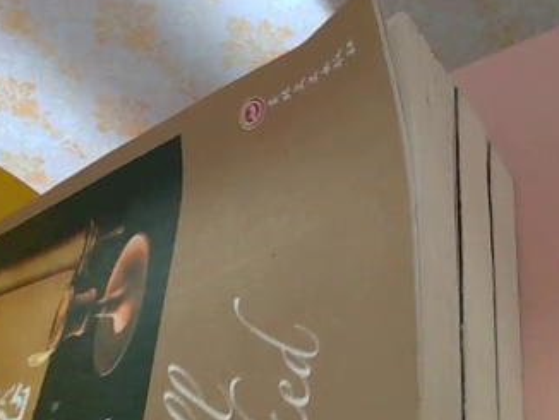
Question: Compare the depth of the spot at pixel 287,398 and the spot at pixel 9,336. Which is farther?
Answer: spot at pixel 9,336

Question: What's the range from the camera to the spot at pixel 177,330 in centimeters?
Answer: 14.3

Question: how far the spot at pixel 544,69 from the spot at pixel 9,336
(Unit: centimeters)
Answer: 17.3

Question: I need the actual distance from the spot at pixel 287,398 to the spot at pixel 76,336, not the on-screen one. (Unit: centimeters)
Answer: 7.6

Question: how about the spot at pixel 12,55, is it farther than 120 centimetres from the camera
Reply YES or NO.
Answer: NO

Question: What's the depth to the spot at pixel 422,357 in centimeters?
Answer: 10.2

Question: Depth difference? the spot at pixel 544,69 vs. the spot at pixel 76,336. (Unit: centimeters)
Answer: 2.7

